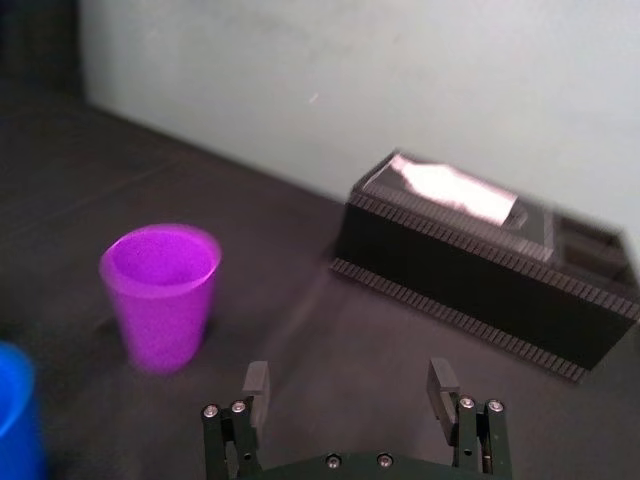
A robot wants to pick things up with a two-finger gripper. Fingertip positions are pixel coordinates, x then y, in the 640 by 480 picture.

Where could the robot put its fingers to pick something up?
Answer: [[90, 300], [231, 288]]

